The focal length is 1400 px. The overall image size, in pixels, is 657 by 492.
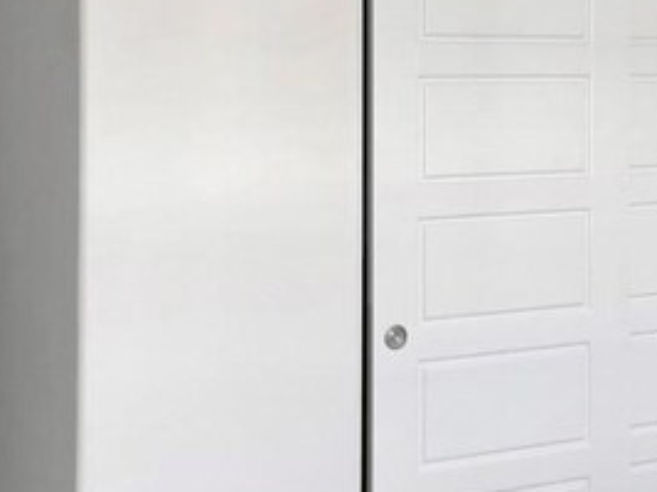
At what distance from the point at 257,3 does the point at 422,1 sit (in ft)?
1.44

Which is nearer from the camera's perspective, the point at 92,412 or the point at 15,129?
the point at 92,412

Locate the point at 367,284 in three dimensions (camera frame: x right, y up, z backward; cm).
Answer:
(9, -9, -333)

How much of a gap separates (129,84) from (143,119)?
0.25ft

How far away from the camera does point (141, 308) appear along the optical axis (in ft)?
9.96

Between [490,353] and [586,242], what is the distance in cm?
39

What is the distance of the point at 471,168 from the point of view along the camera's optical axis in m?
3.41

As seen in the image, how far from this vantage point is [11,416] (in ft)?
12.5

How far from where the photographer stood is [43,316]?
11.1 ft

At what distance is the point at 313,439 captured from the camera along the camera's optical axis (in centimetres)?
322

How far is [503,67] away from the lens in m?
3.43

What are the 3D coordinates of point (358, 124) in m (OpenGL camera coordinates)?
(0.07, 0.28, -3.23)

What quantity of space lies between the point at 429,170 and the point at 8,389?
133 cm

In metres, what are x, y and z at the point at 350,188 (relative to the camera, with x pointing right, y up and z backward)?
(0.05, 0.13, -3.22)

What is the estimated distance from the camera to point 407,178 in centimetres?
334

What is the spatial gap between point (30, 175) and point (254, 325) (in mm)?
749

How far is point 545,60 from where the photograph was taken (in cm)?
347

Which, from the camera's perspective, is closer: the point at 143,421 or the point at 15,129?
the point at 143,421

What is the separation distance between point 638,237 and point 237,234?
1.18 metres

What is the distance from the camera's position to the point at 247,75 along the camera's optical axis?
10.2ft

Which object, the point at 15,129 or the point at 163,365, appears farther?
the point at 15,129
